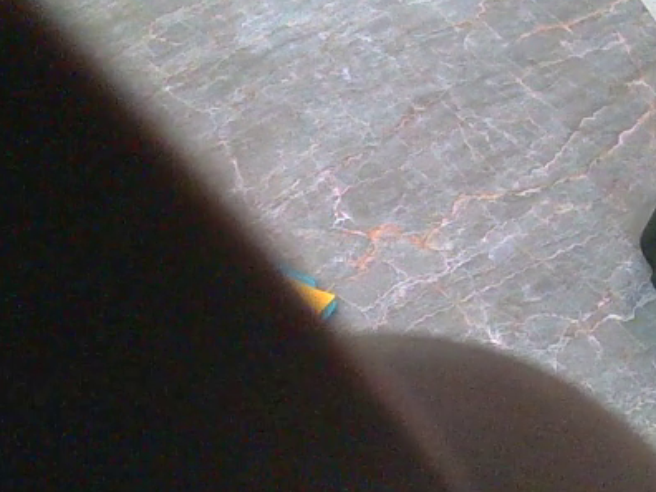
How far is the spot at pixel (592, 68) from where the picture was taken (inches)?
approx. 14.8 inches
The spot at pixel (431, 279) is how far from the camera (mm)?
approx. 313 millimetres
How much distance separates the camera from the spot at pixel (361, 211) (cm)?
approx. 34.1 centimetres
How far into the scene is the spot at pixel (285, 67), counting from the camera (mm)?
approx. 410 millimetres
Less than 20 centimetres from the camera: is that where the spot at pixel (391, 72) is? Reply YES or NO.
NO
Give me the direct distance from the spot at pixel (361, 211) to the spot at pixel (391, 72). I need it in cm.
approx. 10.4 centimetres
